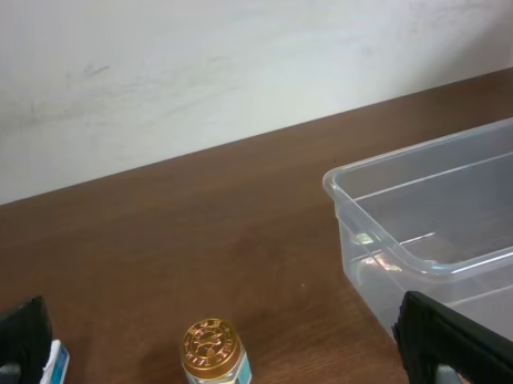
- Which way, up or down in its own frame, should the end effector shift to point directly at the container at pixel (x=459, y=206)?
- Down
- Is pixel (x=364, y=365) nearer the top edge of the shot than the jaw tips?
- No
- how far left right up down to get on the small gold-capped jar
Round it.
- Left 1 cm / down 12 cm
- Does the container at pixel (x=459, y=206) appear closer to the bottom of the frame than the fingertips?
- No
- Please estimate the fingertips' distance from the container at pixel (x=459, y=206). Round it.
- Around 33 cm
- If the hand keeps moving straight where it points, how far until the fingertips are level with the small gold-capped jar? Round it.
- Around 8 cm
